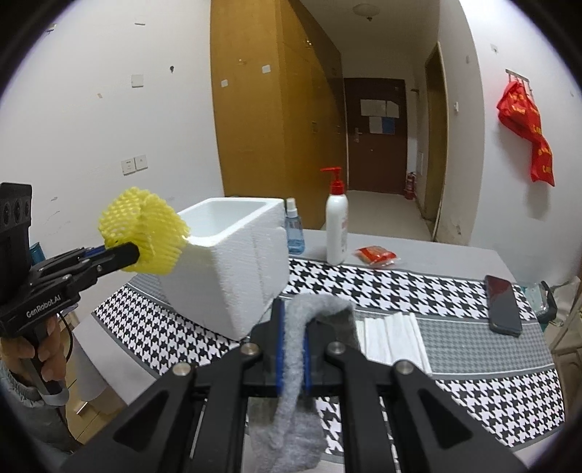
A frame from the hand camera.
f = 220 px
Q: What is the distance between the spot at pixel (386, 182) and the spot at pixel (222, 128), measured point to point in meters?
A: 3.00 m.
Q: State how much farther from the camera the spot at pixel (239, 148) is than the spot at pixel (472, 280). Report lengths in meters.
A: 1.17 m.
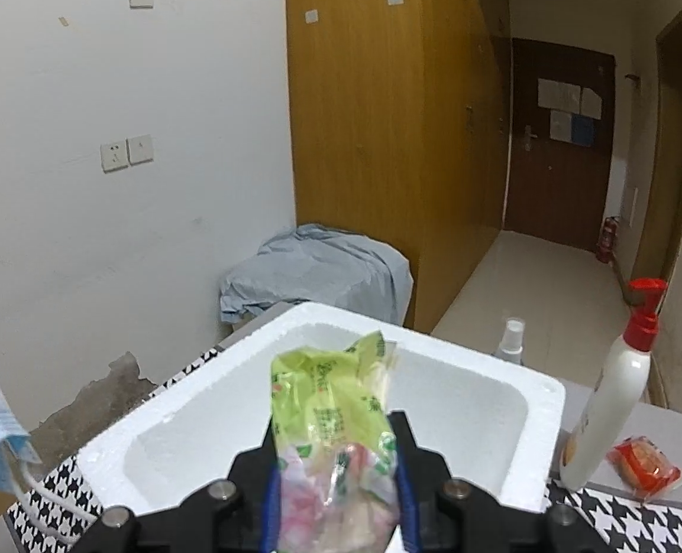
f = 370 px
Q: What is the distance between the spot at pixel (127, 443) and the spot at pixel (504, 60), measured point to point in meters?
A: 3.44 m.
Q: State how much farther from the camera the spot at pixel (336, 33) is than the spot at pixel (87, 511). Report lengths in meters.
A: 0.97 m.
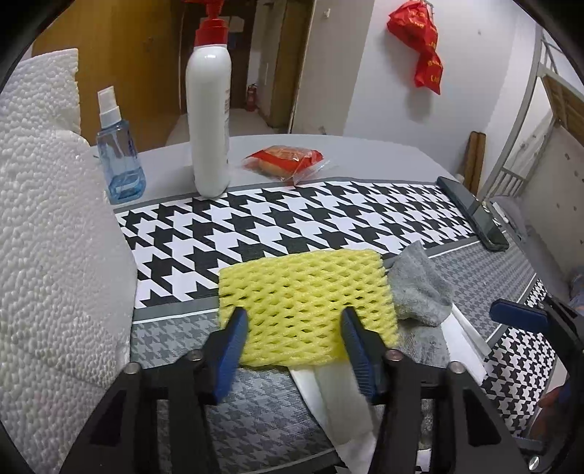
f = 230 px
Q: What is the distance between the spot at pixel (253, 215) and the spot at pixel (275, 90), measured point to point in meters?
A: 2.61 m.
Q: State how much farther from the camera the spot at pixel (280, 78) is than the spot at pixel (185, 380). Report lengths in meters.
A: 1.89 m.
